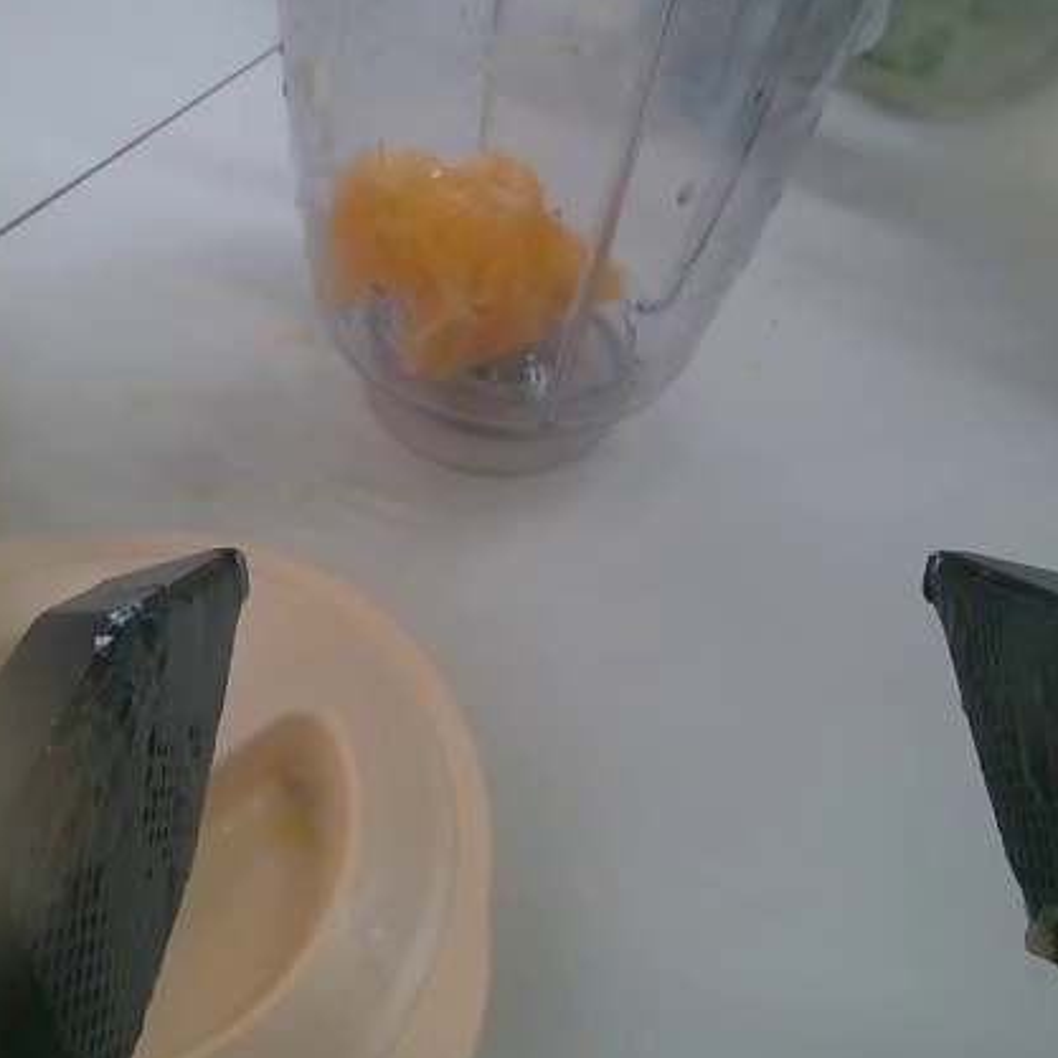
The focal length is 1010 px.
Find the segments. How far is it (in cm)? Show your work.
Position in the image: (460, 257)
Endpoints: (361, 157), (539, 341)
Apparent span = √((539 − 361)² + (341 − 157)²) = 256 px
Real span ≈ 5.2 cm
Depth = focal length × real span / apparent span = 1010 × 5.2 / 256 = 20.5 cm
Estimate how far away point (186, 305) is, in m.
0.279
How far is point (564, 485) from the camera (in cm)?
25.2
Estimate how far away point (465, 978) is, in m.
0.146
